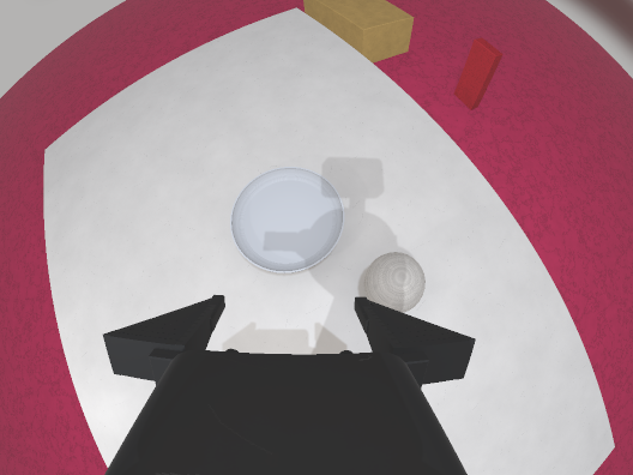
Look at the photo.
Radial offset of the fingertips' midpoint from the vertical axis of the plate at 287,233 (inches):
5.8
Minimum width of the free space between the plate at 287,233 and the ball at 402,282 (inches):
2.1
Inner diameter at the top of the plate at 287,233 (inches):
6.0
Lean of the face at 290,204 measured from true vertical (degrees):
90
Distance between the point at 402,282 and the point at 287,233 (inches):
6.8
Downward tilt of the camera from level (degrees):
70
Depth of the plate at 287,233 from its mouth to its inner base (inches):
0.5
